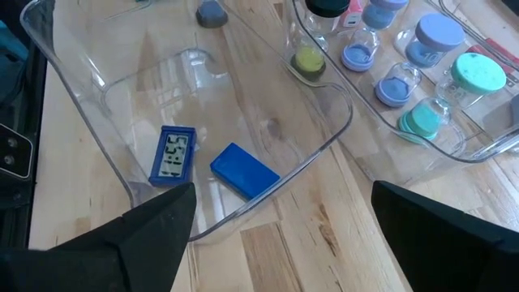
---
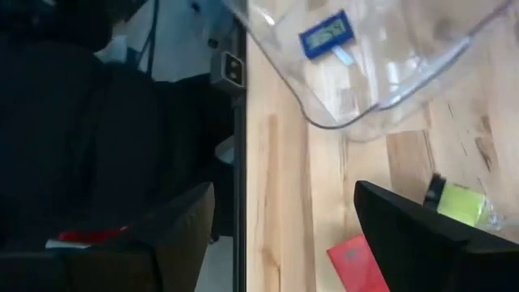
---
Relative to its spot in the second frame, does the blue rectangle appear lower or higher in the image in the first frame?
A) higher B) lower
B
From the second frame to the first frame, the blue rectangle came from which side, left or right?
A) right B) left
A
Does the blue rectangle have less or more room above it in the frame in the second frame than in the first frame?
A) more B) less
B
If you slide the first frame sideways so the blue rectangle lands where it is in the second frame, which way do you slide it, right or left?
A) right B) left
A
